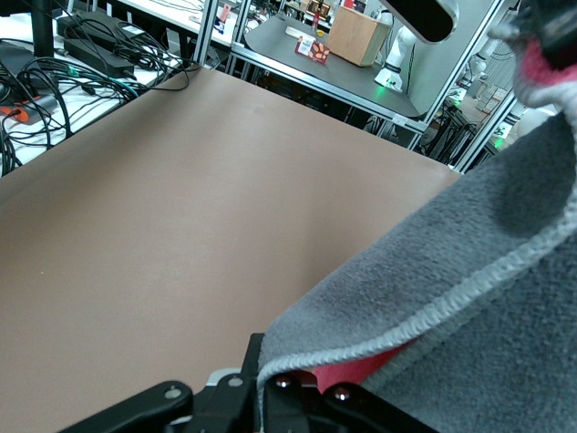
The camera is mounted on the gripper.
distance from camera to the spot at pixel 500,345: 0.12 m.
more distant: the spot at pixel 413,408 or the spot at pixel 503,170: The spot at pixel 413,408.
measured distance the spot at pixel 500,345 to the spot at pixel 181,203: 0.62 m.
farther item, the spot at pixel 312,293 vs the spot at pixel 222,368: The spot at pixel 222,368.
the spot at pixel 540,401 observed depth: 0.12 m.
the spot at pixel 181,203 distance from lens: 0.67 m.
